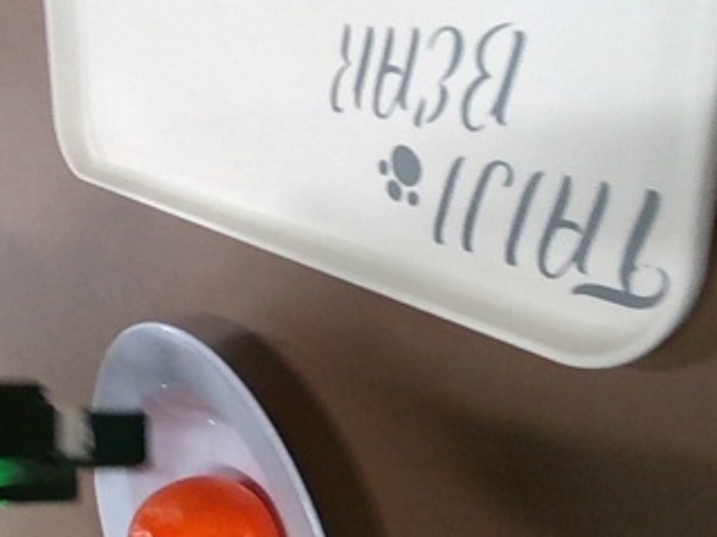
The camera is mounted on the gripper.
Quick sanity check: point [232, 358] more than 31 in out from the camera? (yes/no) No.
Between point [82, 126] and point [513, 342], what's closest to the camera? Point [513, 342] is the nearer one.
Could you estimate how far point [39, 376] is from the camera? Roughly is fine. That's 25 in.
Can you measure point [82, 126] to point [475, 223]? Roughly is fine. It comes to 11 in.
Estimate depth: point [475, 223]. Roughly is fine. Looks like 10 in.
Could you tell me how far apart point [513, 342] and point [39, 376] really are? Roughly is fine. Approximately 19 in.
